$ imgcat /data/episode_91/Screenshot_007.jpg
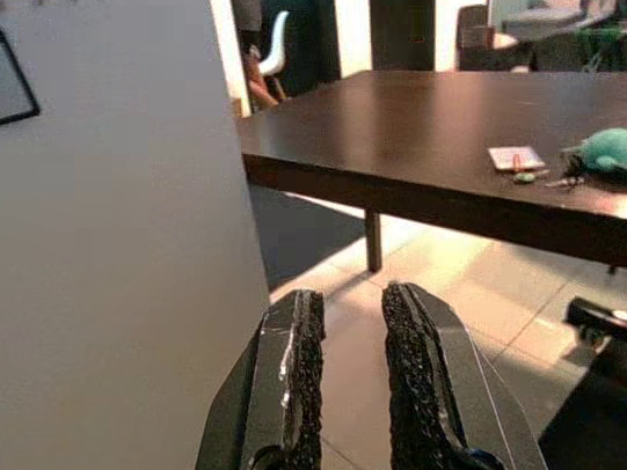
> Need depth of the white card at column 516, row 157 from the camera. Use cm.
65.9
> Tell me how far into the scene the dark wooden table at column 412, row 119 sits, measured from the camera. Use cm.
88.7
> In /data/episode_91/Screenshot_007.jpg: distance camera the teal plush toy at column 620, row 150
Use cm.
56.3
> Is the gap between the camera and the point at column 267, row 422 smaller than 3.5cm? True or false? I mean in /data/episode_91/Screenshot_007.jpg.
false
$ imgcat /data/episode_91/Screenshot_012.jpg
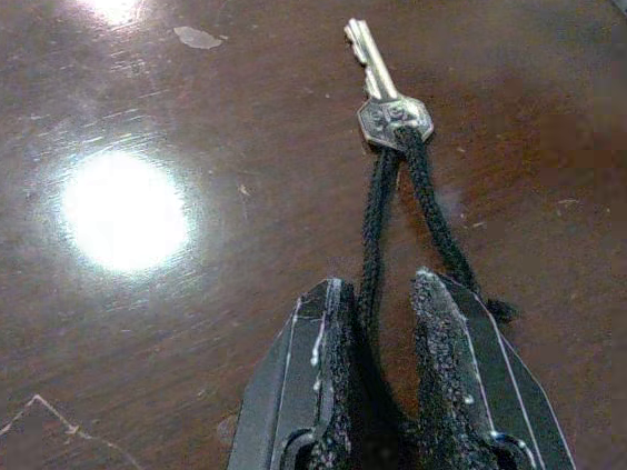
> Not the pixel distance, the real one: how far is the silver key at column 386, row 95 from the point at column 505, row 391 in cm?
10.1
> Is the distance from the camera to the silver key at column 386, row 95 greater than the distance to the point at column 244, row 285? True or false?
true
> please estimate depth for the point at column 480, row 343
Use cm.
7.6
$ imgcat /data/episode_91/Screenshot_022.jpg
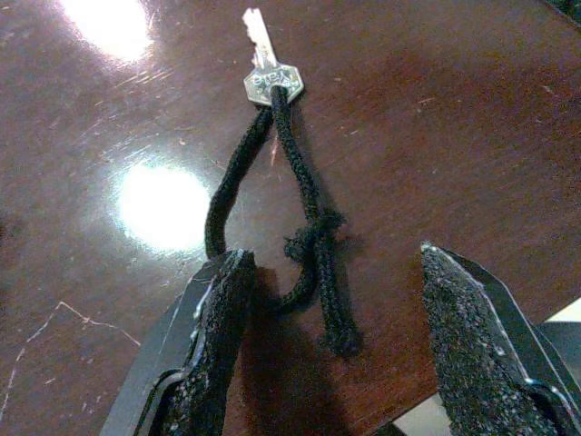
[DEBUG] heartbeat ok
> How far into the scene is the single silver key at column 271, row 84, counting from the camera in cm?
14.8
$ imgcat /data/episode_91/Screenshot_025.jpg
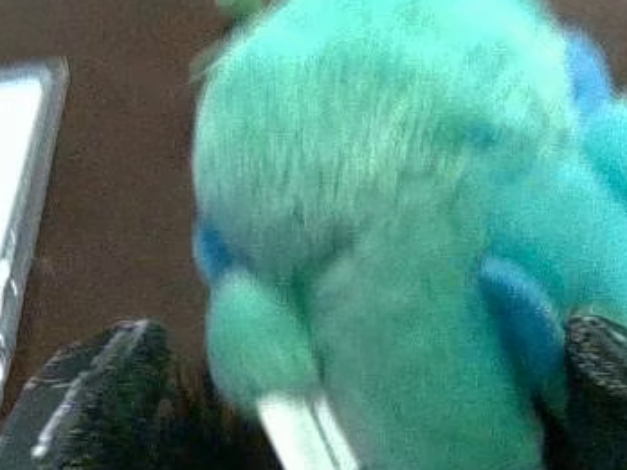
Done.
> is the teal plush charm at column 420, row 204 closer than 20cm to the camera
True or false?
true
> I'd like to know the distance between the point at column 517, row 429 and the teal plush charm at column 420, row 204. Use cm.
3.5
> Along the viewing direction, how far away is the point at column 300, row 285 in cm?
11.3
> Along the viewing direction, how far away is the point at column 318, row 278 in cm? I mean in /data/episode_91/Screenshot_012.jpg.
12.0
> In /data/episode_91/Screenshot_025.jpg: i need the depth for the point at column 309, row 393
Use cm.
11.3
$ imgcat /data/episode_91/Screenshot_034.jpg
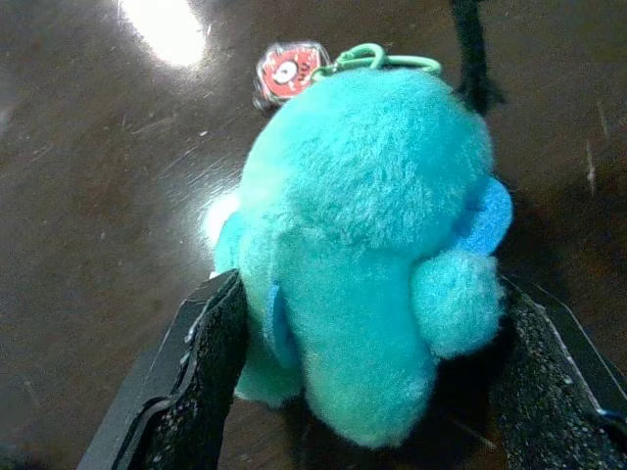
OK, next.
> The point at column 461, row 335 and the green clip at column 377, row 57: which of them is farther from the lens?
green clip at column 377, row 57
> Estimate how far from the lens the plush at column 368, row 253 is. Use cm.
8.2
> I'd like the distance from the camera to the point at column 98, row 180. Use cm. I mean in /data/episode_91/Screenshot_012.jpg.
13.2
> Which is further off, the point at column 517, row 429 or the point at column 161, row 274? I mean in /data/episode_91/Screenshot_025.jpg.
point at column 161, row 274
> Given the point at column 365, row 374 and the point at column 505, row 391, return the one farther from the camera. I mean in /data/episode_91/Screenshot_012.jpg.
point at column 365, row 374
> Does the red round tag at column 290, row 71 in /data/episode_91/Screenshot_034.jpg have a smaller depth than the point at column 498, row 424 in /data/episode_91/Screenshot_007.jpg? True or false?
false
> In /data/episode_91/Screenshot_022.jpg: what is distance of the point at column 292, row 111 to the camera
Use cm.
14.5
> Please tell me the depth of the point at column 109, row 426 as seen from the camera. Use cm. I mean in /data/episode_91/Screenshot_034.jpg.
6.2
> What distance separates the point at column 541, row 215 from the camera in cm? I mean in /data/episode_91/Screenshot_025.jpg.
10.6
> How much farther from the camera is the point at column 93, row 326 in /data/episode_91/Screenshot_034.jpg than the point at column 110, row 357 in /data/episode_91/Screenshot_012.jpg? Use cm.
3.3
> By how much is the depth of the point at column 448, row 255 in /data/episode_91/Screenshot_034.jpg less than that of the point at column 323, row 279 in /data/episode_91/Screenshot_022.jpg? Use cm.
3.1
